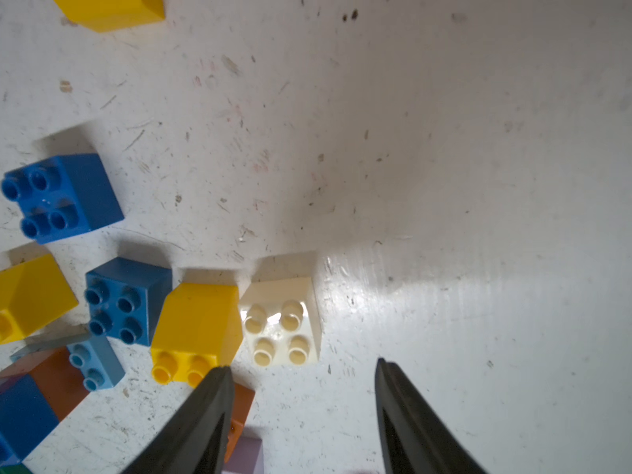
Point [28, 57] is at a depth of 4.3in.
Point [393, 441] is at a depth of 2.6in.
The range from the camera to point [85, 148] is 4.7in.
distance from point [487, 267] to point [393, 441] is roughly 3.5in
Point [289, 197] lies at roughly 4.8in from the camera.
